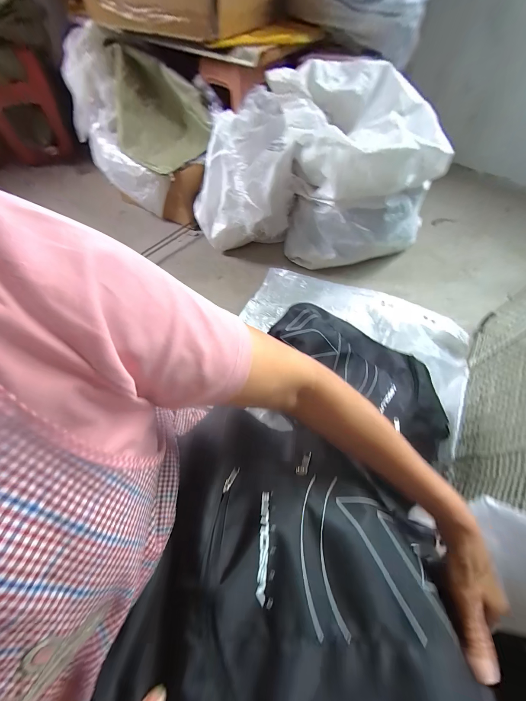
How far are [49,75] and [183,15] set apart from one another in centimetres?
78.3

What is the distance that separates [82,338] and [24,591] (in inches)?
5.29

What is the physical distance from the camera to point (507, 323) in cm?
85.3

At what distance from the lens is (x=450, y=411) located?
82.4 centimetres

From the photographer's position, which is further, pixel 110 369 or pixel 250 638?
pixel 250 638

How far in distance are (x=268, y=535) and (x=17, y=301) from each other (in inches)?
10.87

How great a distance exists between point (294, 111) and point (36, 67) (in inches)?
46.34

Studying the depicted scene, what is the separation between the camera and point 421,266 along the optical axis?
1058 mm

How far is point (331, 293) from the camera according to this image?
38.42 inches

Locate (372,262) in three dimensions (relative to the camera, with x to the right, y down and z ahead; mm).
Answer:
(458, -367, 1105)

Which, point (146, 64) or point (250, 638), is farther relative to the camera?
point (146, 64)

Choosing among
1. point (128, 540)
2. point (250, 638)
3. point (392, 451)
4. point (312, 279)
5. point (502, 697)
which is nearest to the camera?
point (128, 540)

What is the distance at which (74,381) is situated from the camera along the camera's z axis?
5.39 inches

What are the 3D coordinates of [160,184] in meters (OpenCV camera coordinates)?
(-0.430, -0.701, 1.108)

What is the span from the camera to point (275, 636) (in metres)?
0.23

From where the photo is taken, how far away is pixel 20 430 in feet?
0.42

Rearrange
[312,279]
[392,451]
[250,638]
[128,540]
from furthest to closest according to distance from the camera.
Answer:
[312,279] > [392,451] > [250,638] > [128,540]

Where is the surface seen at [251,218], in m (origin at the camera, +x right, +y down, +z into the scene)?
(-0.041, -0.478, 0.953)

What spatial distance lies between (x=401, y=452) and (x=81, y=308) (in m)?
0.32

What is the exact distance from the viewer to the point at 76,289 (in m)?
0.12

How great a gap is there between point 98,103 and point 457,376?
5.533ft

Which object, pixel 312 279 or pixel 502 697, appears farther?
pixel 312 279

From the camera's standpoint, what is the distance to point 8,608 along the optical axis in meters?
0.13
